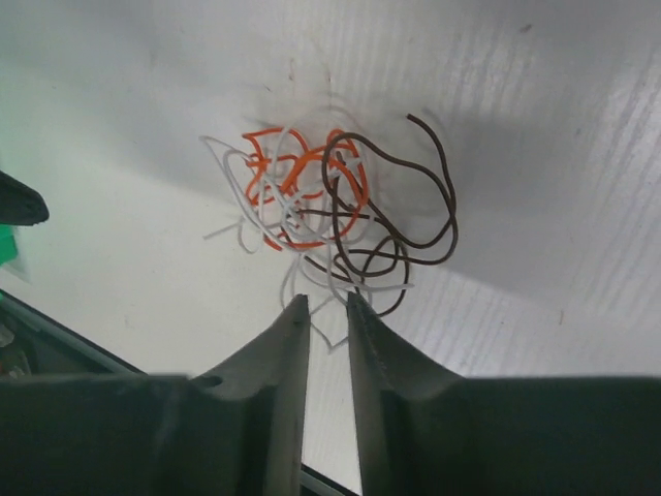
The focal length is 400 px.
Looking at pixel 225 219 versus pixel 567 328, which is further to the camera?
pixel 225 219

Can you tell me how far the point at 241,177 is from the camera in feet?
0.636

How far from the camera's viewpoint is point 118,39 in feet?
0.638

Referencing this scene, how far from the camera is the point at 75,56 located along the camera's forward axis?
0.694 ft

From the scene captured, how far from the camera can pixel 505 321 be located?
162mm

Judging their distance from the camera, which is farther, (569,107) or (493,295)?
(493,295)

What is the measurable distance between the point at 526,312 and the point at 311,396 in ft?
0.428

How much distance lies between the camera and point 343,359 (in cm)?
21.0

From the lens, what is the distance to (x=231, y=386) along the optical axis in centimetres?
6.9

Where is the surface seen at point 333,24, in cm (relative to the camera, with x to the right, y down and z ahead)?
(0.0, -8.4, 14.7)

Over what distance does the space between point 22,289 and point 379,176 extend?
0.351m

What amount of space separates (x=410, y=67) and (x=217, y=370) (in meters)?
0.119

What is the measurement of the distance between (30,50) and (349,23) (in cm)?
19.7

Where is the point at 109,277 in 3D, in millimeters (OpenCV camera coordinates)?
(-155, 17, 279)

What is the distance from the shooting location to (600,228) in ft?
0.441

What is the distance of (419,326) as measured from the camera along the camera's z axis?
0.594 ft

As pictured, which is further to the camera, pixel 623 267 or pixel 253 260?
pixel 253 260
